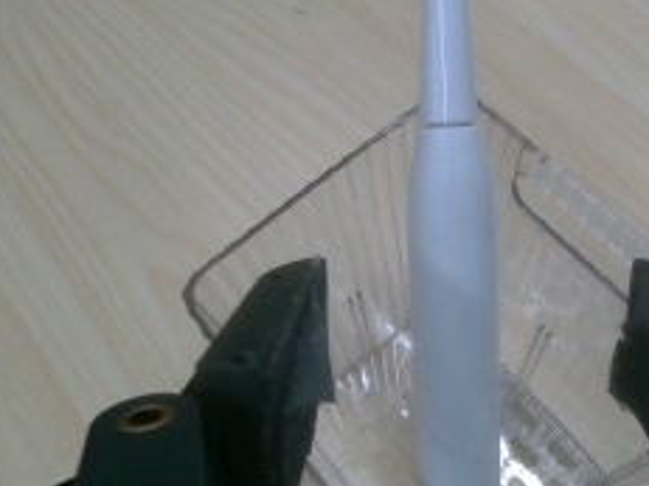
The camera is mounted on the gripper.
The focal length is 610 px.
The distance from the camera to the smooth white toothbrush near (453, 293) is 132 mm.
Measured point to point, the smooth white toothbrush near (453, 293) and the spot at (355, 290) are 73 mm apart.
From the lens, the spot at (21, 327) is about 277 mm away.
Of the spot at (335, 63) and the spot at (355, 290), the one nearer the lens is the spot at (355, 290).
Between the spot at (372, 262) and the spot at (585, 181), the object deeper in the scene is the spot at (585, 181).
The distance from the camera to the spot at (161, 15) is 371 mm.
